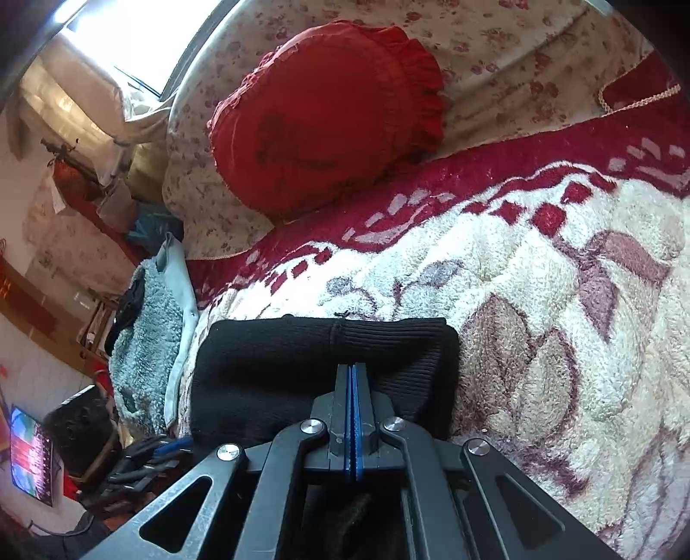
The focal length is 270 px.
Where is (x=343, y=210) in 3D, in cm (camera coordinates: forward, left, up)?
(31.6, 0.4, 11.8)

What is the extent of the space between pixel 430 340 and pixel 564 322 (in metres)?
0.070

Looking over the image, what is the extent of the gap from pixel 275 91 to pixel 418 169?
235 mm

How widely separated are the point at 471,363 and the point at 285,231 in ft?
1.217

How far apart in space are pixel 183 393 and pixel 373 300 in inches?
15.22

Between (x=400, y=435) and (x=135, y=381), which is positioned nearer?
(x=400, y=435)

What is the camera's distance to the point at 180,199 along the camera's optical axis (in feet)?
2.445

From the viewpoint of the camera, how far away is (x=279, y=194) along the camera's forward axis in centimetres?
40.3

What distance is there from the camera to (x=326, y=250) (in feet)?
0.916

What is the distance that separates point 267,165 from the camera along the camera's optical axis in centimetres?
36.7

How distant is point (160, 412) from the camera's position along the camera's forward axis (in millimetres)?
407

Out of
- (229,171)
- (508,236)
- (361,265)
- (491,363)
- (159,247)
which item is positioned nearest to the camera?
(491,363)

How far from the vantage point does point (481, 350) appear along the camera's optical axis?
0.118m

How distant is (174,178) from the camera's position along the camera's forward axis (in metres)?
0.712

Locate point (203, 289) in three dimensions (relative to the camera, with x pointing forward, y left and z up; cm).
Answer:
(58.7, 35.3, 3.9)

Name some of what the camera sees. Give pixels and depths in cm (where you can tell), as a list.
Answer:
- lit screen [30,457]
- pants [280,371]: 13.7 cm
- floral pillow [207,207]: 67.9 cm
- red ruffled cushion [328,112]: 28.2 cm
- grey fleece garment [147,345]: 46.7 cm

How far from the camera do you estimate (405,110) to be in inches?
10.54

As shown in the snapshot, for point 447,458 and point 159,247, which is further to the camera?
point 159,247
